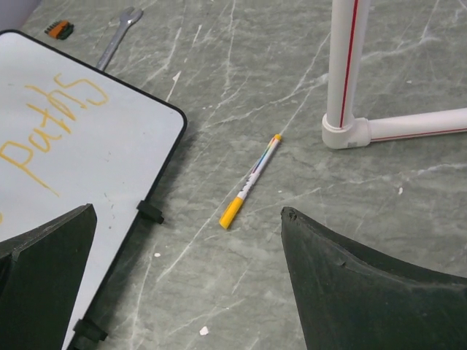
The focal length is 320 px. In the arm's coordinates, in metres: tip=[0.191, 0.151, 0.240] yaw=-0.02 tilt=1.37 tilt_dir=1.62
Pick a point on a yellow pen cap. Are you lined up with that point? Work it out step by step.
Yellow pen cap: at (233, 207)
Spot straight below the gripper: (262, 287)
Offset right in the image: about -0.025 m
Offset up in the image: about 0.093 m
Image right, in the arm's axes = (cos(yaw), sin(yaw)) = (cos(-0.02), sin(-0.02)) = (1.000, -0.020)
Image up, in the arm's axes = (-sin(yaw), cos(yaw)) = (0.020, 1.000)
Move = offset right * image right + offset up * image up = -0.025 * (1.000, -0.020) + 0.093 * (0.020, 1.000) = (-0.023, 0.093) m
Goal = tip + move = (0.191, 0.151) + (-0.023, 0.093) = (0.168, 0.244) m
Distance to move = sqrt((-0.023)^2 + 0.093^2) = 0.096 m
Lined up (within 0.02 m)? 0.096 >= 0.02, so no
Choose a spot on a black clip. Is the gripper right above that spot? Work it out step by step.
Black clip: at (149, 211)
Spot straight below the gripper: (262, 287)
Offset right in the image: about -0.127 m
Offset up in the image: about 0.091 m
Image right, in the arm's axes = (cos(yaw), sin(yaw)) = (cos(-0.02), sin(-0.02)) = (1.000, -0.020)
Image up, in the arm's axes = (-sin(yaw), cos(yaw)) = (0.020, 1.000)
Move = offset right * image right + offset up * image up = -0.127 * (1.000, -0.020) + 0.091 * (0.020, 1.000) = (-0.125, 0.094) m
Goal = tip + move = (0.191, 0.151) + (-0.125, 0.094) = (0.066, 0.245) m
Distance to move = sqrt((-0.125)^2 + 0.094^2) = 0.156 m
Lined up (within 0.02 m)? 0.156 >= 0.02, so no
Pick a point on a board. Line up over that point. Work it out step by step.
Board: at (42, 138)
Spot straight below the gripper: (262, 287)
Offset right in the image: about -0.248 m
Offset up in the image: about 0.176 m
Image right, in the arm's axes = (cos(yaw), sin(yaw)) = (cos(-0.02), sin(-0.02)) = (1.000, -0.020)
Image up, in the arm's axes = (-sin(yaw), cos(yaw)) = (0.020, 1.000)
Move = offset right * image right + offset up * image up = -0.248 * (1.000, -0.020) + 0.176 * (0.020, 1.000) = (-0.244, 0.181) m
Goal = tip + move = (0.191, 0.151) + (-0.244, 0.181) = (-0.053, 0.332) m
Distance to move = sqrt((-0.244)^2 + 0.181^2) = 0.304 m
Already lined up (within 0.02 m)? 0.304 >= 0.02, so no
